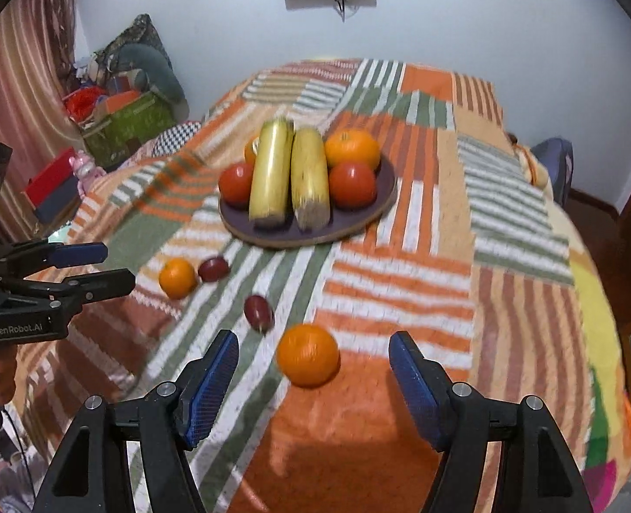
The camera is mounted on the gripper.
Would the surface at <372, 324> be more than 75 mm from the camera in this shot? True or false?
true
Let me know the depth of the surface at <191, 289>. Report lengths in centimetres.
21.1 cm
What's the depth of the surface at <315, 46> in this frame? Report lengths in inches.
39.7 in
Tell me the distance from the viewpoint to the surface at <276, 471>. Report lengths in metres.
0.105 m
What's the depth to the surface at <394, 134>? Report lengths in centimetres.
37.0 cm
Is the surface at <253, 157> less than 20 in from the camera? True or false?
true
